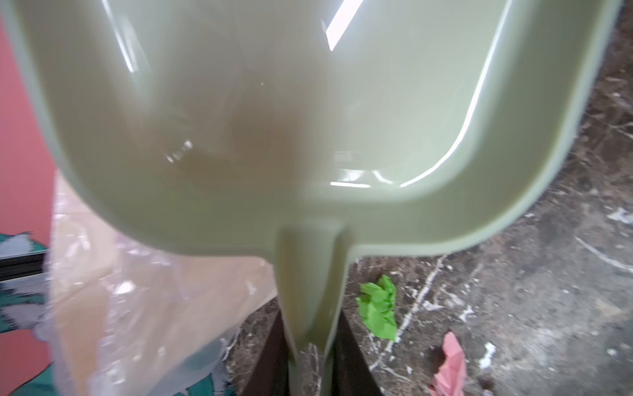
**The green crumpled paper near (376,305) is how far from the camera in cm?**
Estimated at 29.0cm.

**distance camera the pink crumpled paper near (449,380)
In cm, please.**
Looks like 25.4cm.

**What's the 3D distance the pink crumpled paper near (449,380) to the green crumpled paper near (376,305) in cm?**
Close to 10.3cm.

